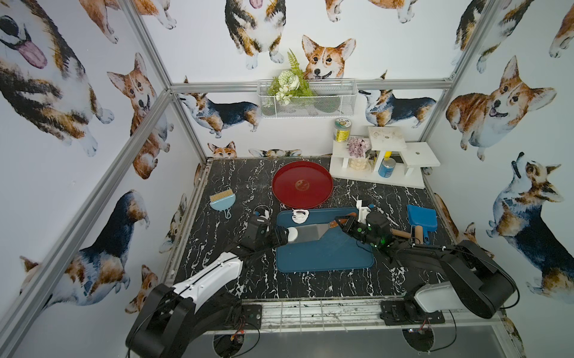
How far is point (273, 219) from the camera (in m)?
0.99
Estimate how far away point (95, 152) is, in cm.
59.8
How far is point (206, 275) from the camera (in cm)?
50.9
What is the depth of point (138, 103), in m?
0.77
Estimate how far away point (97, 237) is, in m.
0.60
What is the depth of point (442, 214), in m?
1.06
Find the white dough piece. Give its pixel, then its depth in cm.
(299, 216), 98.6 cm
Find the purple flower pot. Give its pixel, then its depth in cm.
(359, 148), 96.7 cm
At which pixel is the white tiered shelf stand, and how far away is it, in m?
(385, 157), 1.087 m
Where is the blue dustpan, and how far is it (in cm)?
(417, 216), 100.3 cm
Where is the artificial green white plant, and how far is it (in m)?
(288, 83), 0.807 m
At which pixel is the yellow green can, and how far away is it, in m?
(342, 126), 1.031 m
